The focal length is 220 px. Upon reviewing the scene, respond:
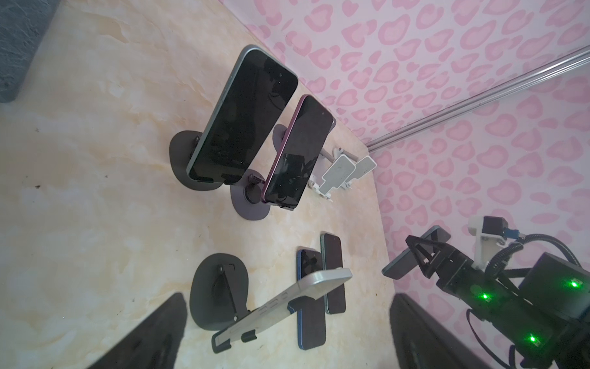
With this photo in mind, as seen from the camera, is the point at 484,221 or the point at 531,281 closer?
the point at 531,281

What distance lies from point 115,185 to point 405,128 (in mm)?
922

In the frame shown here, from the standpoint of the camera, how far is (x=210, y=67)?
363 mm

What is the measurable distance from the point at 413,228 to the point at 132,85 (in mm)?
867

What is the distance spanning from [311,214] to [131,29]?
407 mm

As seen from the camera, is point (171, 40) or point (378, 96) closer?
point (171, 40)

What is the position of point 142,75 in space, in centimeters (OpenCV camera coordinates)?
(-19.6, -13.1, 27.0)

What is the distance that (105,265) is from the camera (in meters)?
0.196

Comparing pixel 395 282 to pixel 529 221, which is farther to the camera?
pixel 395 282

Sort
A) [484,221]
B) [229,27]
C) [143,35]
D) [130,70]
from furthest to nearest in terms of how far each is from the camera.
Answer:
1. [229,27]
2. [484,221]
3. [143,35]
4. [130,70]

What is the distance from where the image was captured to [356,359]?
459mm

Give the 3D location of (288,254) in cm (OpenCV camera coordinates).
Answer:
(-1.2, 11.6, 38.8)

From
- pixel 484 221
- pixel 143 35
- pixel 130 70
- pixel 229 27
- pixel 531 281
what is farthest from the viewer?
pixel 229 27

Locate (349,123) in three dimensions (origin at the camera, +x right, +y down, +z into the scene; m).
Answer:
(0.206, -0.220, 0.839)

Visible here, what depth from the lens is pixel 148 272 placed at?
0.221 m

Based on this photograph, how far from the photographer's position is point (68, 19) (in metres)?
0.223

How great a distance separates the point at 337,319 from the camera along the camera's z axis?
447 millimetres

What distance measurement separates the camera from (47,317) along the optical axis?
16.2 centimetres

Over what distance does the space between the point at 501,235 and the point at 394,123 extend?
577 mm

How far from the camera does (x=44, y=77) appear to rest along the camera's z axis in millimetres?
196

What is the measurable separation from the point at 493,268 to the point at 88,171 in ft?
1.798

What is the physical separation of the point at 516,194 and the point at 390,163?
375 mm

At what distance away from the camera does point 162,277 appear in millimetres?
229
